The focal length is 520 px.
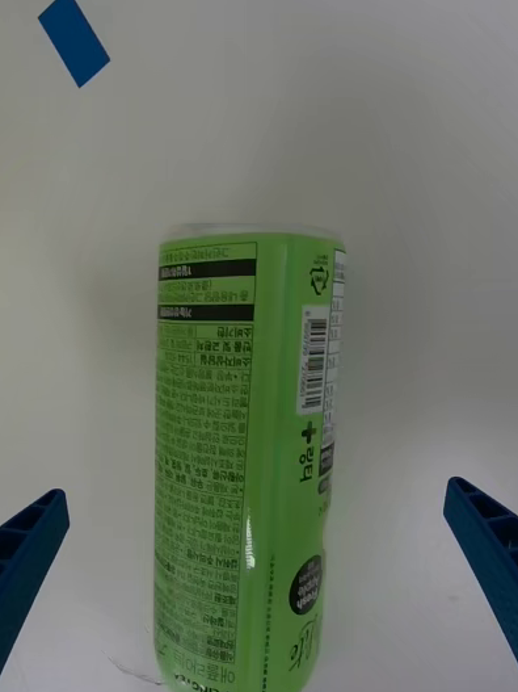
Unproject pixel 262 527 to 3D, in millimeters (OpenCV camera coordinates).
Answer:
(1, 56, 157)

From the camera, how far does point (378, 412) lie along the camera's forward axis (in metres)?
0.204

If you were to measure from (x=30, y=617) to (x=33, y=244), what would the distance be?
18.7cm

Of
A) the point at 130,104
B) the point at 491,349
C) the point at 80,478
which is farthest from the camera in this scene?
the point at 80,478

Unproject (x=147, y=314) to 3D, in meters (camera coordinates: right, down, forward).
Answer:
(-0.049, -0.014, 0.225)

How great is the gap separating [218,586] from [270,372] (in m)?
0.070

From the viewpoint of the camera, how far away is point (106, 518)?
0.788 ft

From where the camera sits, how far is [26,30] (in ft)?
0.750

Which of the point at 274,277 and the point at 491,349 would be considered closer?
the point at 274,277

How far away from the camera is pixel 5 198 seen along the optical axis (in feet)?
0.784

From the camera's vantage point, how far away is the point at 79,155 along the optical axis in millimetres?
227

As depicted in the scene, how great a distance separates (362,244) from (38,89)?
16.1cm

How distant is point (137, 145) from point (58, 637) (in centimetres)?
24.0

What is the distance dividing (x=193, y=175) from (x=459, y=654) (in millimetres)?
223

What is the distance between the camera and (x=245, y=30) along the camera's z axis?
0.669 ft

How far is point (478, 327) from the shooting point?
0.629 ft

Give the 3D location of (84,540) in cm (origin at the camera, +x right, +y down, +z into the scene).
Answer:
(-8.4, 9.3, 24.5)

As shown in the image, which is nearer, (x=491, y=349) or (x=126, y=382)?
(x=491, y=349)

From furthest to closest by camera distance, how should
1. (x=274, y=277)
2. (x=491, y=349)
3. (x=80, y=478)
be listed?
(x=80, y=478)
(x=491, y=349)
(x=274, y=277)

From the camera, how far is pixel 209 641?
0.534 ft

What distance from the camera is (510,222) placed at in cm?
18.6

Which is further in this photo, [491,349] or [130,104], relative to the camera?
[130,104]

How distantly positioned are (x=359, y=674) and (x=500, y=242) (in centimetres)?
18.5
